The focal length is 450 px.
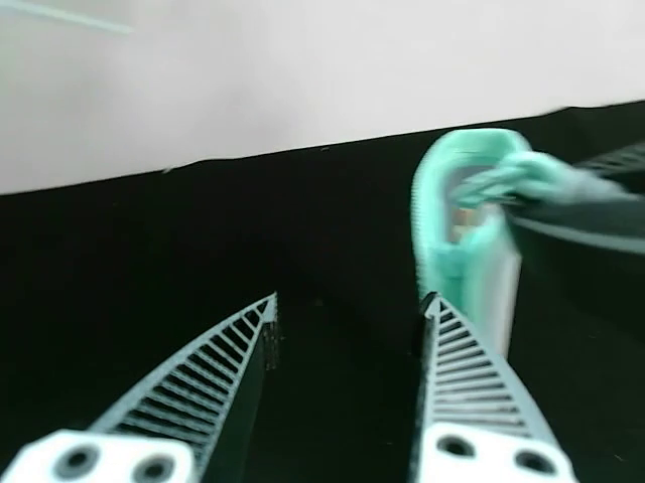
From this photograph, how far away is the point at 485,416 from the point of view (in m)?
0.087

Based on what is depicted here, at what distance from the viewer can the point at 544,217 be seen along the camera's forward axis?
117mm

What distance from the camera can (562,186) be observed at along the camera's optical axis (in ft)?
0.409

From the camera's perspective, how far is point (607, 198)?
0.113 m

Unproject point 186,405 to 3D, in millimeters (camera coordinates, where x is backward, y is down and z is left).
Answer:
(-95, 33, 28)

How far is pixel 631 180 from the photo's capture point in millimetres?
122

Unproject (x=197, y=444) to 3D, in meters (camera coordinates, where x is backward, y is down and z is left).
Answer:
(-0.086, 0.037, 0.024)

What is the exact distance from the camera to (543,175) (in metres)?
0.127

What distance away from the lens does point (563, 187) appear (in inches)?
4.90

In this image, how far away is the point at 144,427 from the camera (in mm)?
87

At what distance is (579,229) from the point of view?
101mm
